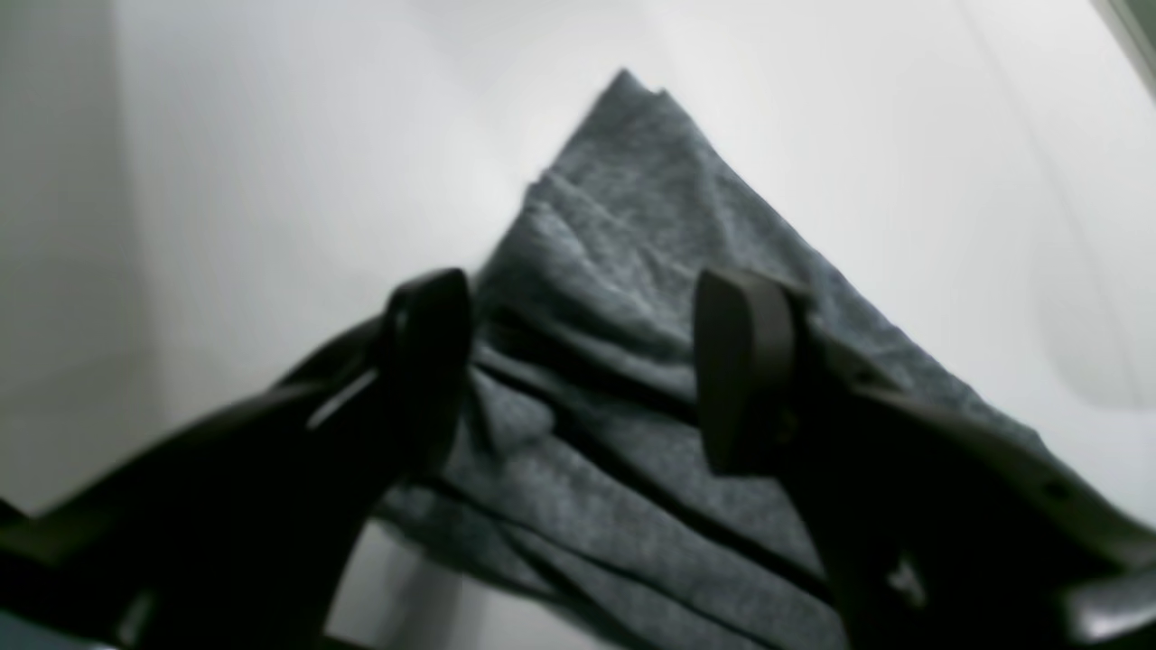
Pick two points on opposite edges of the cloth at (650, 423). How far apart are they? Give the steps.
Physical size ≈ 18.8 cm
Edge pixels: (483, 268), (822, 582)
Size in pixels = sqrt((822 - 483)^2 + (582 - 268)^2) = 462 px
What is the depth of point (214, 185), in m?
0.15
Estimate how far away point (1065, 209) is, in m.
0.33
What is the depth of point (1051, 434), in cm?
29.5
